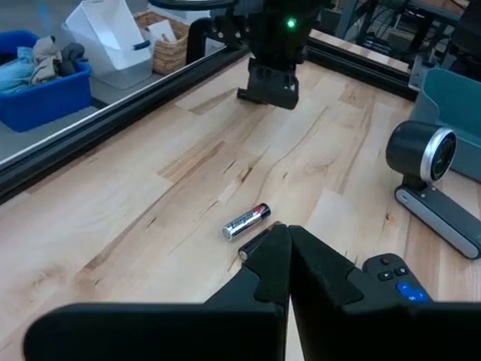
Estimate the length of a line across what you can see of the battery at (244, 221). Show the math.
Real span ≈ 5.0 cm
Endpoints: (224, 235), (268, 206)
Apparent span = √((268 − 224)² + (235 − 206)²) = 53 px
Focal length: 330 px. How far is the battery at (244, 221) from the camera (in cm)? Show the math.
Depth = focal length × real span ÷ apparent span = 330 × 5.0 ÷ 53 = 31.1 cm
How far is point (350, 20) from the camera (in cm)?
179.3
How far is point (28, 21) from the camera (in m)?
2.29
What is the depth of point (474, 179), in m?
0.43
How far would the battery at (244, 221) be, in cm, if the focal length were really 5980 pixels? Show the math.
Depth = focal length × real span ÷ apparent span = 5980 × 5.0 ÷ 53 = 564.2 cm
